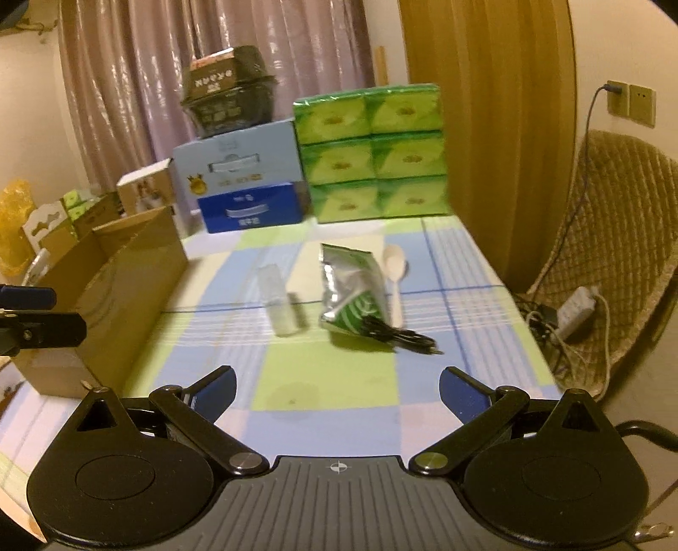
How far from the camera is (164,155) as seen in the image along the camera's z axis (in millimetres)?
1398

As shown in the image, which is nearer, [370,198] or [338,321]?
[338,321]

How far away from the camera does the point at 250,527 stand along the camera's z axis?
0.130 ft

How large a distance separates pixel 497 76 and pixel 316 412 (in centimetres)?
81.6

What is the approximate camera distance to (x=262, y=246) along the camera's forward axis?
1.921 feet

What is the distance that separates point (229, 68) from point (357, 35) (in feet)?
3.426

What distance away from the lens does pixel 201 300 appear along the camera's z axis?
475mm

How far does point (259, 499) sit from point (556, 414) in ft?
0.242

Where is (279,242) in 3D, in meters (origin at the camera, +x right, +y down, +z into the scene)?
(-0.107, -0.089, 0.588)

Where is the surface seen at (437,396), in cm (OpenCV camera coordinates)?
(9.8, 10.2, 28.0)

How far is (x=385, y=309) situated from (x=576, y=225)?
0.650 metres

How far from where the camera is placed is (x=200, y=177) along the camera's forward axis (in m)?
0.595

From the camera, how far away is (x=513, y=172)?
2.347 ft

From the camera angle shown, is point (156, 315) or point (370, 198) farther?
point (370, 198)

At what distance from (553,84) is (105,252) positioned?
115.1cm

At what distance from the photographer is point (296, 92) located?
1.286 m

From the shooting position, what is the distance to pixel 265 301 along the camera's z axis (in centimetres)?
35.9

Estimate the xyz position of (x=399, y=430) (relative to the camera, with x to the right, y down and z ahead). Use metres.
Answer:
(0.057, 0.126, 0.258)

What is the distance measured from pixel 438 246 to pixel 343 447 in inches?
14.12

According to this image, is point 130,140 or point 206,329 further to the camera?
point 130,140

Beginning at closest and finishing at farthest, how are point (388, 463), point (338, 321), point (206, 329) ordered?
1. point (388, 463)
2. point (338, 321)
3. point (206, 329)

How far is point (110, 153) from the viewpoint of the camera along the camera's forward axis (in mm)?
1338

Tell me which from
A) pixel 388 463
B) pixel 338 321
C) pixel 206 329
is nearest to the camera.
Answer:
pixel 388 463
